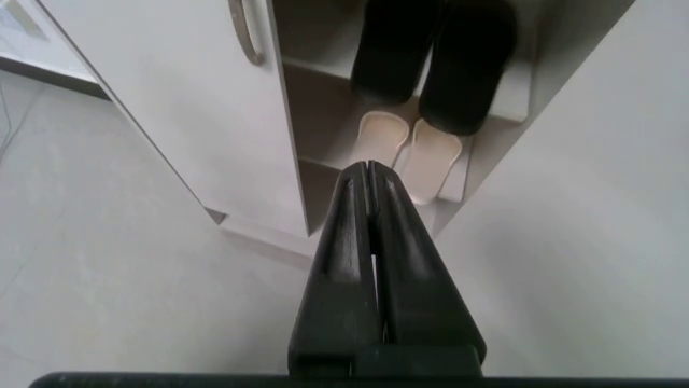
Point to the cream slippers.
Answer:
(415,146)

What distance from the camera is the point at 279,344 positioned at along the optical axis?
0.793 meters
